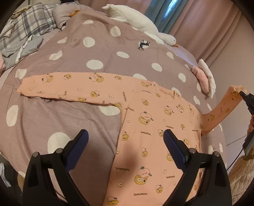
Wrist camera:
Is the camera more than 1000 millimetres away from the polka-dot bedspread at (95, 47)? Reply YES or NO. NO
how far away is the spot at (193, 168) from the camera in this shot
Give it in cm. 4.6 centimetres
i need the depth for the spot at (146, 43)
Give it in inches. 21.0 inches
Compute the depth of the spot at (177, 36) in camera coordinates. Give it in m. 0.978 metres
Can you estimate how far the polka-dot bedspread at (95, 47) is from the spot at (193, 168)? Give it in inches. 21.3 inches
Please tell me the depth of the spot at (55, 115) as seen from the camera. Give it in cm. 18.9 centimetres
